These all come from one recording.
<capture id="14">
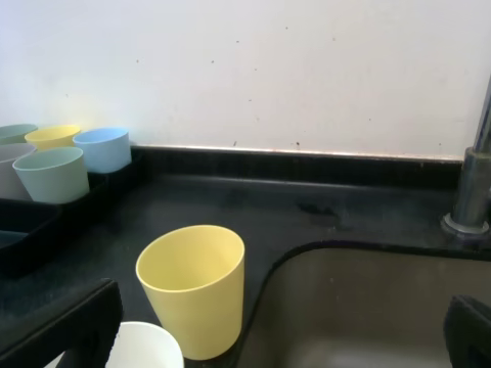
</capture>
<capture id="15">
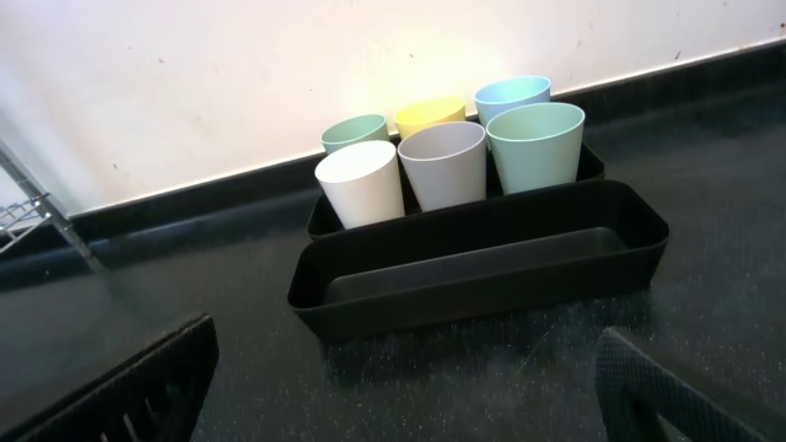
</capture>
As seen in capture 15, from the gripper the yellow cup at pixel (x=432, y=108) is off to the right.
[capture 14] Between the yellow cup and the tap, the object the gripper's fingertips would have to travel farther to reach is the tap.
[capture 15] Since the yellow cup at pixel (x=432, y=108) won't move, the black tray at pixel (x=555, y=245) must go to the left in the image to meet it.
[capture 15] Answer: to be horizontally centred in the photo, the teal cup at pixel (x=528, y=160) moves left.
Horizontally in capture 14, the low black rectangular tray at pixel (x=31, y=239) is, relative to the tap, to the left.
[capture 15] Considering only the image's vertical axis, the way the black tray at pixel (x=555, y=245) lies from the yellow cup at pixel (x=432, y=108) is down.
